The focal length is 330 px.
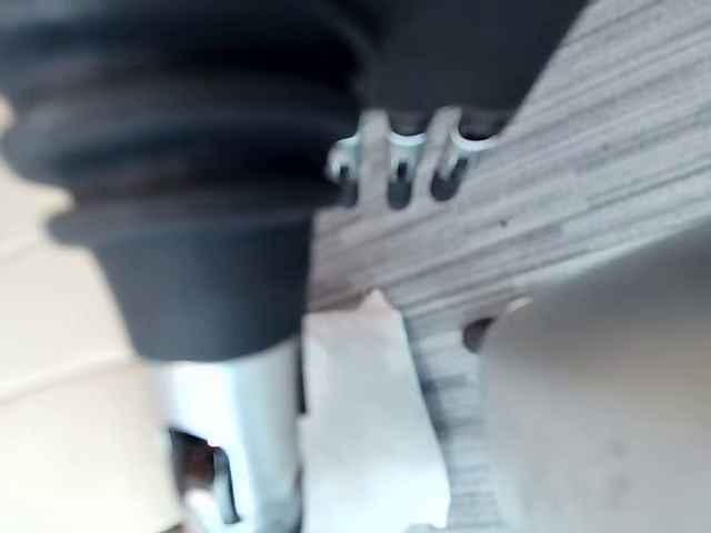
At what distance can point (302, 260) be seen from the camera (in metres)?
0.068

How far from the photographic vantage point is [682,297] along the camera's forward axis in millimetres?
152

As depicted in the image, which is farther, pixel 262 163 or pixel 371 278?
pixel 371 278

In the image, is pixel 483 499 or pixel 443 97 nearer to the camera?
pixel 443 97

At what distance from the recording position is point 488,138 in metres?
0.122

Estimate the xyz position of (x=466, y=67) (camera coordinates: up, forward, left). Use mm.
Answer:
(50, 78, -28)

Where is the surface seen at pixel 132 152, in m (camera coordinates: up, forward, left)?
(0.019, 0.050, 0.032)

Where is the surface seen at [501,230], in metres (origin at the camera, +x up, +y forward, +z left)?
(0.091, 0.615, -0.286)

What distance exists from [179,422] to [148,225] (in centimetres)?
4.3

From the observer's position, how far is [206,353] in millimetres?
66

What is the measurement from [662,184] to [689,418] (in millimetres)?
551

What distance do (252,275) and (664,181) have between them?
69.5 cm

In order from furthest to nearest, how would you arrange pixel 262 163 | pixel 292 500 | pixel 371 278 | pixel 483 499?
pixel 371 278 > pixel 483 499 > pixel 292 500 > pixel 262 163

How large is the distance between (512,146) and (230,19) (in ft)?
2.350

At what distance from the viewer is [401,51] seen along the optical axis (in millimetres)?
70

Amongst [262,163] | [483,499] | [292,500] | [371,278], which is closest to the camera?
[262,163]

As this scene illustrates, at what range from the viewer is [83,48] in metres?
0.044

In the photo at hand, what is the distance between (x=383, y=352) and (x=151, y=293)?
593mm

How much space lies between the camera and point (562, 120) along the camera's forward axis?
60.5 centimetres

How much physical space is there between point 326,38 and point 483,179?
677 millimetres

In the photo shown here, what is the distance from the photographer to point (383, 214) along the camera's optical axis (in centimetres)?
75.5

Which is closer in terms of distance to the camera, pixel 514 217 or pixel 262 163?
pixel 262 163

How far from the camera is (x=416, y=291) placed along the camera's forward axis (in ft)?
2.204
